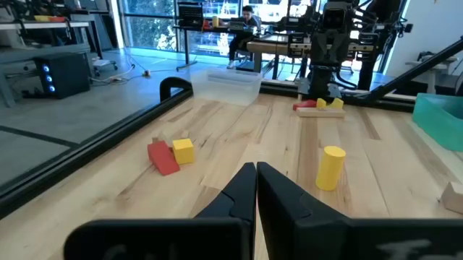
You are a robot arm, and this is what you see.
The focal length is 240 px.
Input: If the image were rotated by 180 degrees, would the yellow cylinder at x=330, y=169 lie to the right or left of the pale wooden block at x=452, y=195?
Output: Right.
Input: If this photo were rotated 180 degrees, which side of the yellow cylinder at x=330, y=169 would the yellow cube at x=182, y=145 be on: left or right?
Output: Right.
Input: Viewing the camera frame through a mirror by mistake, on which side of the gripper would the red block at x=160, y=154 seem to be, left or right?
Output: Right.
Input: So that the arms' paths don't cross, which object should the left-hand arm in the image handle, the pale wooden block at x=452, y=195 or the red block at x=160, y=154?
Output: The red block.
